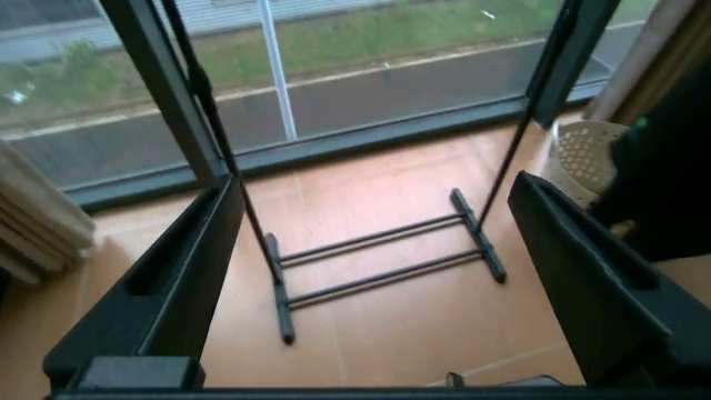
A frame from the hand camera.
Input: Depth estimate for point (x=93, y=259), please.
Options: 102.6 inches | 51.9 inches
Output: 51.9 inches
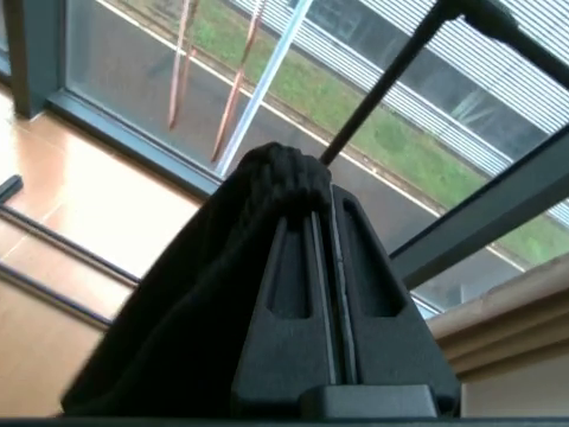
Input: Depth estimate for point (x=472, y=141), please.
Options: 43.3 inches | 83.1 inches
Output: 43.3 inches
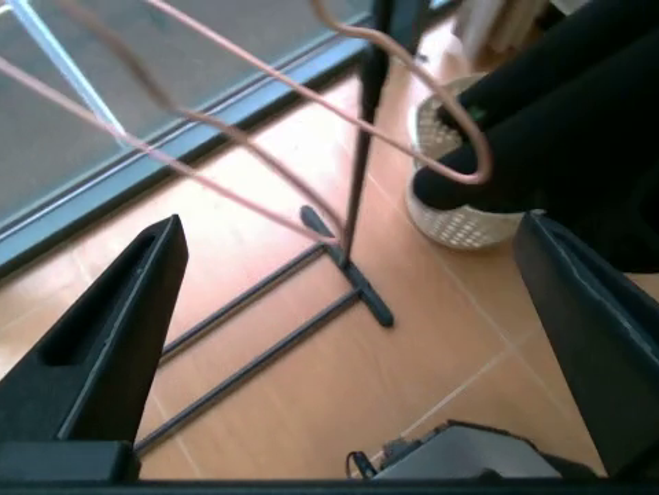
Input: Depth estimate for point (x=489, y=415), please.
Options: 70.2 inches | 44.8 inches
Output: 44.8 inches
